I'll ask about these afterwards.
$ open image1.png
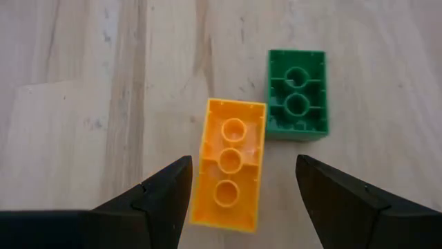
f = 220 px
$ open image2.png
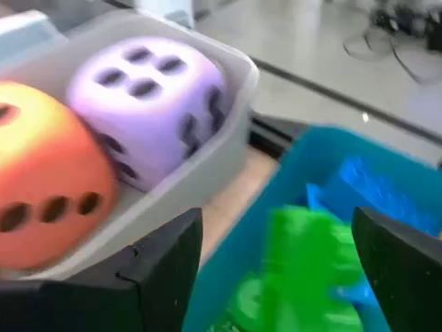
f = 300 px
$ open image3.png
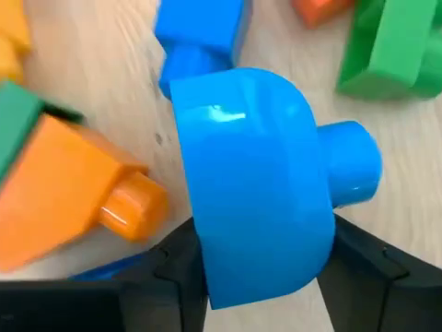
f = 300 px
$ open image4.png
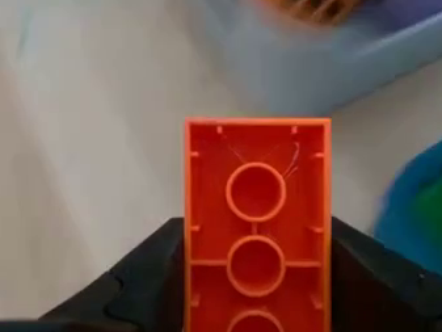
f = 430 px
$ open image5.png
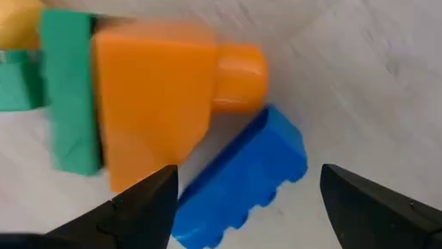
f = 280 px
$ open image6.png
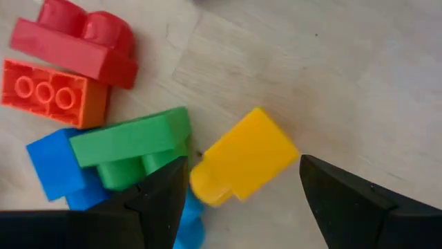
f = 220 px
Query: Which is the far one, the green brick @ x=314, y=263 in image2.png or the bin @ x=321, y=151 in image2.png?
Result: bin
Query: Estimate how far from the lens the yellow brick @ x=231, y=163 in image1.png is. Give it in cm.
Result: 10.4
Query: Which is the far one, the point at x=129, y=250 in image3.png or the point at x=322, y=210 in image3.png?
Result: point at x=129, y=250 in image3.png
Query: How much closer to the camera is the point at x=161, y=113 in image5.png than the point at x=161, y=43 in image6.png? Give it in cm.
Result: 4.2
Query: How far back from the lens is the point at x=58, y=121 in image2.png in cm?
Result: 17.0
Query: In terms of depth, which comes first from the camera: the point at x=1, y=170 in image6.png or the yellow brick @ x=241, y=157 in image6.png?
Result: yellow brick @ x=241, y=157 in image6.png
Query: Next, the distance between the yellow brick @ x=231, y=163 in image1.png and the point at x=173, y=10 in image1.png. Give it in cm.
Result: 12.7
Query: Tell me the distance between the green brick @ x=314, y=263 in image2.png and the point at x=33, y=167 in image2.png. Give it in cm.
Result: 14.5
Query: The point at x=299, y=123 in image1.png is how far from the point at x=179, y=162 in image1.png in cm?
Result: 6.3
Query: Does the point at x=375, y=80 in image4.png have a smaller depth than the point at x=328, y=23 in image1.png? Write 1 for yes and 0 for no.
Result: 0
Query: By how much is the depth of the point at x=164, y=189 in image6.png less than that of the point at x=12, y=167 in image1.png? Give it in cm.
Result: 7.3
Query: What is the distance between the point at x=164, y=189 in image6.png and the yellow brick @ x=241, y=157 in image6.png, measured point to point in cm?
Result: 5.4
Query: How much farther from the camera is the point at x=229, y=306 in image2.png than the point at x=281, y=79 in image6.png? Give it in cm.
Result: 2.9
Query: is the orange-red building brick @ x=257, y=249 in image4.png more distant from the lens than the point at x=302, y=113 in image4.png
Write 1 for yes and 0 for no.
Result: 0
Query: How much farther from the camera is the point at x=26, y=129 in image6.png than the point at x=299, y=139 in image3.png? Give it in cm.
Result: 10.6
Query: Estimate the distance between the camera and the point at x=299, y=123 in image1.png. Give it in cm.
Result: 11.4
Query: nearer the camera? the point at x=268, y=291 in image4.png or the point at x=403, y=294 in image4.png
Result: point at x=403, y=294 in image4.png
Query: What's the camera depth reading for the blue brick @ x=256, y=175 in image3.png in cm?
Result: 7.6
